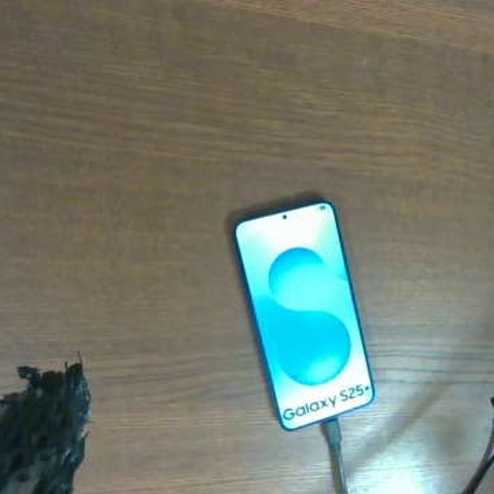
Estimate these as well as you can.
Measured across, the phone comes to 75 millimetres.
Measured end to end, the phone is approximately 156 millimetres.
